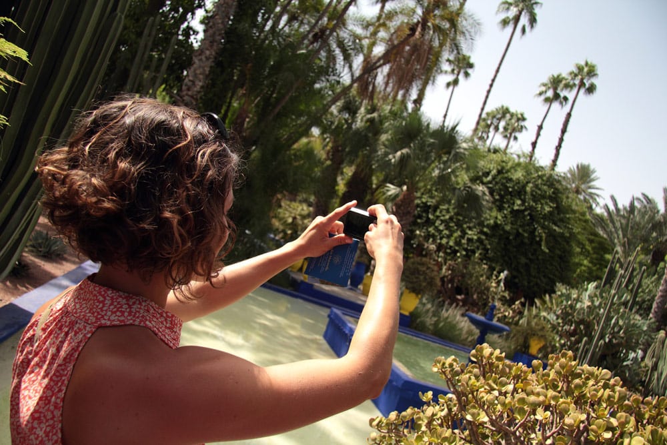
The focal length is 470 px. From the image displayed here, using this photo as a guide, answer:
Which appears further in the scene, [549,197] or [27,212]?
[549,197]

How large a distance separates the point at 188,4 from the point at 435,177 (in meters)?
6.41

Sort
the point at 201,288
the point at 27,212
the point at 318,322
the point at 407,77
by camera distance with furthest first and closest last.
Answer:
the point at 407,77 > the point at 318,322 > the point at 27,212 > the point at 201,288

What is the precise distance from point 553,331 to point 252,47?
317 inches

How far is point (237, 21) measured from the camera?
9633 mm

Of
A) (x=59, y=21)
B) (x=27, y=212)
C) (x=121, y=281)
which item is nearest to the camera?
(x=121, y=281)

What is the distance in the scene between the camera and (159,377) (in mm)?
780

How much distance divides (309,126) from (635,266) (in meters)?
8.45

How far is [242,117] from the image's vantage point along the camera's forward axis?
950cm

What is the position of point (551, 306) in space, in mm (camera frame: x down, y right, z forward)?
(1695, 4406, 9445)

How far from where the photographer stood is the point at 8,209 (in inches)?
118

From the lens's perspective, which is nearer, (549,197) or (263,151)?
(263,151)

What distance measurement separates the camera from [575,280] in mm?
16516

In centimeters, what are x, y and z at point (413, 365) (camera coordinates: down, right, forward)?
(191, 106, 624)

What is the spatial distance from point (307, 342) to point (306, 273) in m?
4.46

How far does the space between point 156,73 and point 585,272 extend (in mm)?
16268

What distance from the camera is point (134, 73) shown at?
5.46m

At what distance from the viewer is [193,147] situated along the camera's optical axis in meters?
0.93

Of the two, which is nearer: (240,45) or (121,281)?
(121,281)

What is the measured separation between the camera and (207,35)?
795 cm

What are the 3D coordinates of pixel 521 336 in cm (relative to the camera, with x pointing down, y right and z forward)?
(228, 376, 935)

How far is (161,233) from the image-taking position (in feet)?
2.87

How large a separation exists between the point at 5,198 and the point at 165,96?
11.0m
